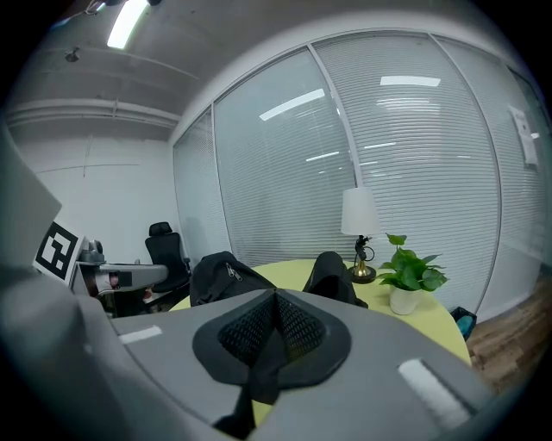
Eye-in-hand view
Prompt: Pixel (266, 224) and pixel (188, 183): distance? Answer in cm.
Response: around 126.9cm

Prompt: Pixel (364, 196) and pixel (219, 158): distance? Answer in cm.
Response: around 123.1cm

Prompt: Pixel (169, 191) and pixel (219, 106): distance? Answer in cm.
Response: around 144.5cm

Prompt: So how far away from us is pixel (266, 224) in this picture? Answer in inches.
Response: around 38.6in

